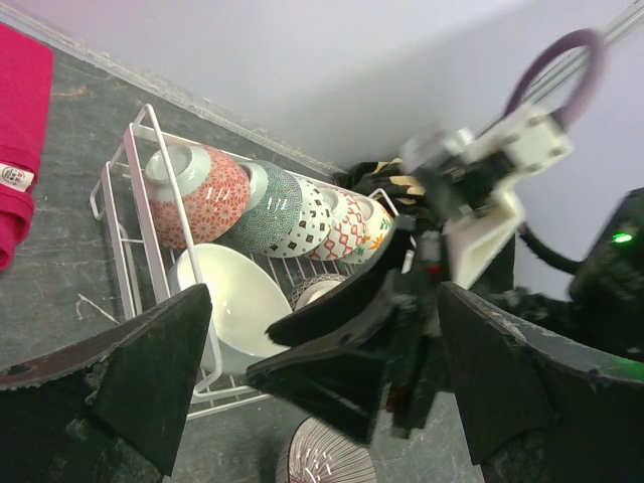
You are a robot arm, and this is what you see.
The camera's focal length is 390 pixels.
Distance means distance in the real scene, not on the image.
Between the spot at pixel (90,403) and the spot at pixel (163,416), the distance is 37 mm.
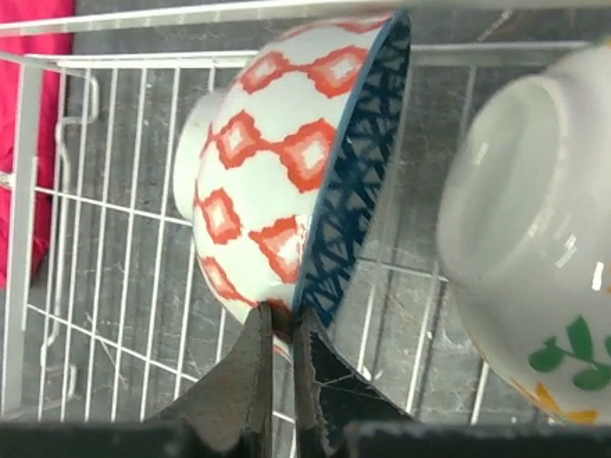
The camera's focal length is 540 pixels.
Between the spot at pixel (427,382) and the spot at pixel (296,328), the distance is 160 mm.
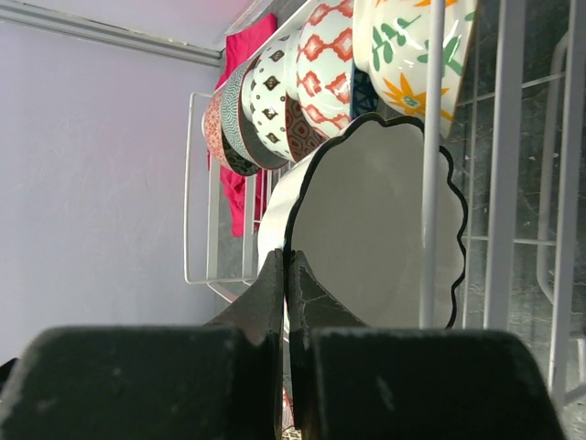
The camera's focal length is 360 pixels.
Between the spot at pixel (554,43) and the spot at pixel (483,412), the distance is 268 mm.
